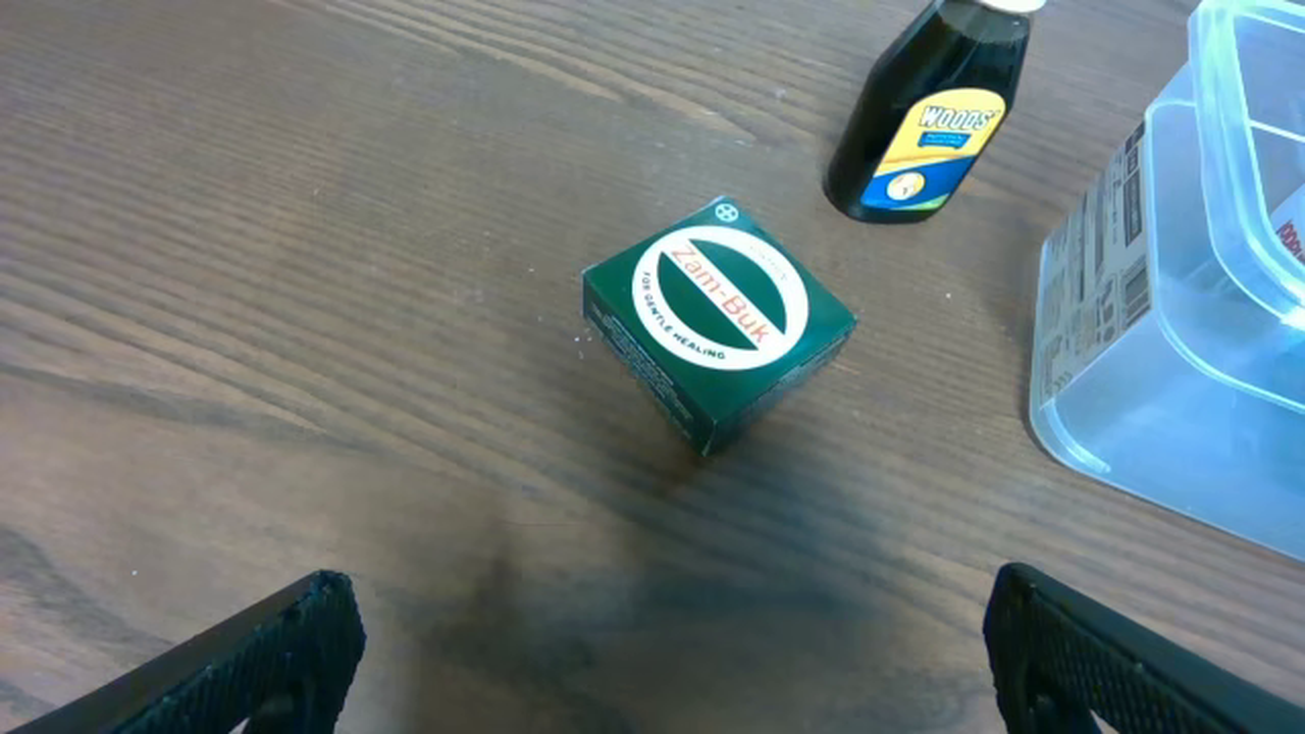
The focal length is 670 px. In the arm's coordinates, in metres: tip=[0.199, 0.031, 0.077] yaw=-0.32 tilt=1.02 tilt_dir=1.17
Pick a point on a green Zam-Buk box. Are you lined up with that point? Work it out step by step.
Green Zam-Buk box: pixel (718, 321)
Going straight down, the gripper lands at: (604, 682)
Gap right in the image: about 0.028 m
Gap up in the image: about 0.099 m
Image right, in the arm's axes = (cos(yaw), sin(yaw)) = (cos(-0.32), sin(-0.32)) = (0.949, -0.315)
Image up, in the arm's axes = (-sin(yaw), cos(yaw)) = (0.315, 0.949)
Move = gap right * image right + gap up * image up = 0.028 * (0.949, -0.315) + 0.099 * (0.315, 0.949) = (0.058, 0.085) m
Goal = tip + move = (0.199, 0.031) + (0.058, 0.085) = (0.257, 0.116) m
Length of the move = sqrt(0.058^2 + 0.085^2) = 0.103 m
Lined up (within 0.02 m)? 0.103 >= 0.02, so no
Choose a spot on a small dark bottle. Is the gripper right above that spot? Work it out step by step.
Small dark bottle: pixel (936, 111)
Going straight down, the gripper lands at: (604, 682)
Gap right in the image: about 0.100 m
Gap up in the image: about 0.172 m
Image right, in the arm's axes = (cos(yaw), sin(yaw)) = (cos(-0.32), sin(-0.32)) = (0.949, -0.315)
Image up, in the arm's axes = (-sin(yaw), cos(yaw)) = (0.315, 0.949)
Move = gap right * image right + gap up * image up = 0.100 * (0.949, -0.315) + 0.172 * (0.315, 0.949) = (0.149, 0.132) m
Goal = tip + move = (0.199, 0.031) + (0.149, 0.132) = (0.348, 0.163) m
Length of the move = sqrt(0.149^2 + 0.132^2) = 0.199 m
Lined up (within 0.02 m)? 0.199 >= 0.02, so no
